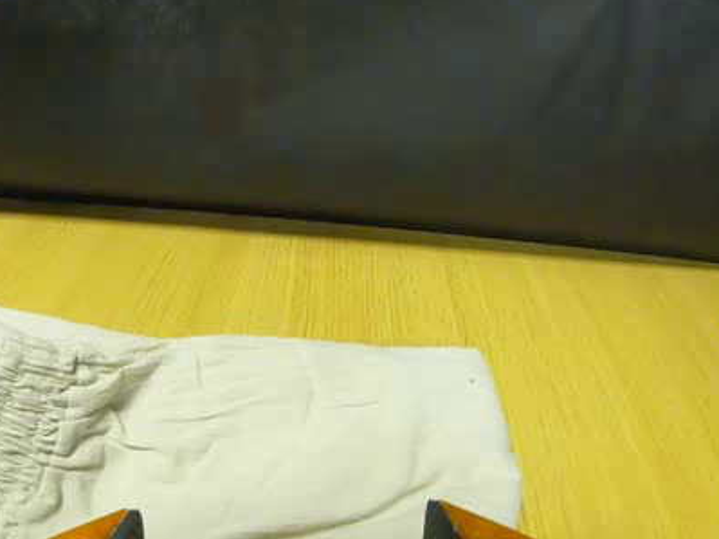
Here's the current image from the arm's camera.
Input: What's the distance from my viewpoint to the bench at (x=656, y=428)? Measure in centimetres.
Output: 38.0 cm from the camera.
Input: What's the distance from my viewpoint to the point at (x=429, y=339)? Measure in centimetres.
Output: 46.8 cm from the camera.
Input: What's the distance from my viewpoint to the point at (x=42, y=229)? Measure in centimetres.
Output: 56.3 cm from the camera.
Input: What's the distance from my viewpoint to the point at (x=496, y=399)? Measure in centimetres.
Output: 33.8 cm from the camera.
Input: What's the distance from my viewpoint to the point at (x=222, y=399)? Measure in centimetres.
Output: 31.7 cm from the camera.
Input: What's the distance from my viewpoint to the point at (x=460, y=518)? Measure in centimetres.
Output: 13.7 cm from the camera.
